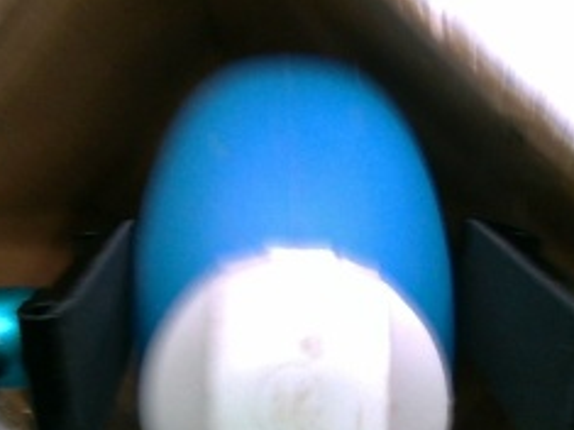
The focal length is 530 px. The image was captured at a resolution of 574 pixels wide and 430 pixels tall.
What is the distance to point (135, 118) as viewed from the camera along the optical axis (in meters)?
0.16

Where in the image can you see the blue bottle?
(289, 211)

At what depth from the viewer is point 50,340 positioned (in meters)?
0.07

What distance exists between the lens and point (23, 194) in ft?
0.43

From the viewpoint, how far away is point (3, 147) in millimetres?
112

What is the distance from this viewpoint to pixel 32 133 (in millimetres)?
119

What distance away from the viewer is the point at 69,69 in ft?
0.38

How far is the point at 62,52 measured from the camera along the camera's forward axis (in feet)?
0.36

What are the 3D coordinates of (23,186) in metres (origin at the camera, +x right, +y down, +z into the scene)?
(-0.067, -0.007, 0.130)

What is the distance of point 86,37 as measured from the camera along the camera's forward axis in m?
0.11
